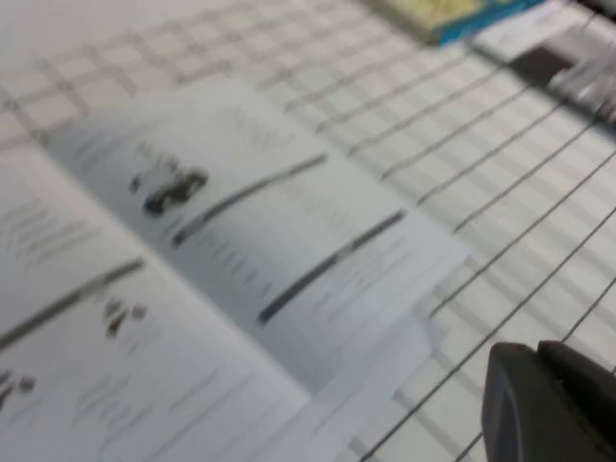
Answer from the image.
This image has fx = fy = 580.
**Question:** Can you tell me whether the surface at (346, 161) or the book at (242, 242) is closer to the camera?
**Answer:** the book at (242, 242)

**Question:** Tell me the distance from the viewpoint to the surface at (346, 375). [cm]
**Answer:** 38.6cm

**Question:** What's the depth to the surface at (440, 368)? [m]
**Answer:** 0.409m

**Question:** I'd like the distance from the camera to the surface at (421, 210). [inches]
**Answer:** 20.2in

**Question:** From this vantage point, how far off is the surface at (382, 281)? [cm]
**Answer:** 43.6cm

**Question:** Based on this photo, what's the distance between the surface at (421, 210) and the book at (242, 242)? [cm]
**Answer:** 16.9cm

